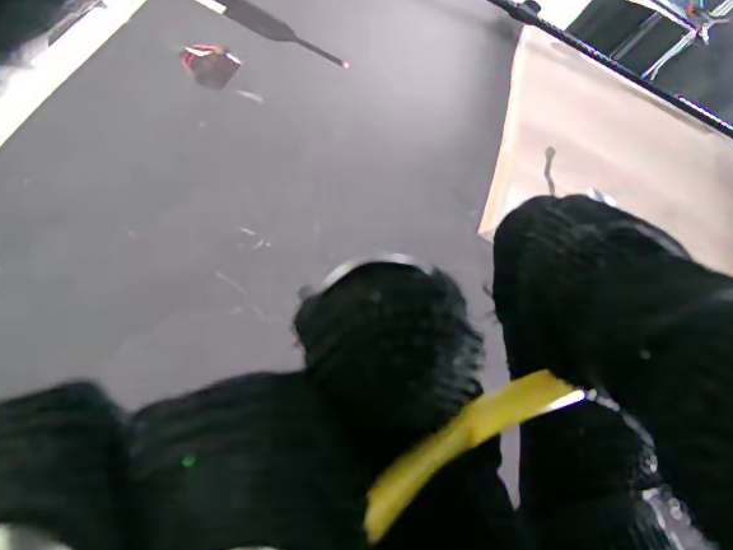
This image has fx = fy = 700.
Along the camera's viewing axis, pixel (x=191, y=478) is 2.6 in out.
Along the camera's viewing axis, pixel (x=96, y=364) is 22.6 in out.
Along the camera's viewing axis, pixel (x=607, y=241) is 3.1 in out.
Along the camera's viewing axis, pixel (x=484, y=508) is 3.9 in out.
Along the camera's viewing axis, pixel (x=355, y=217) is 29.1 in out.
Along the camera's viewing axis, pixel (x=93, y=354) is 22.7 in out.
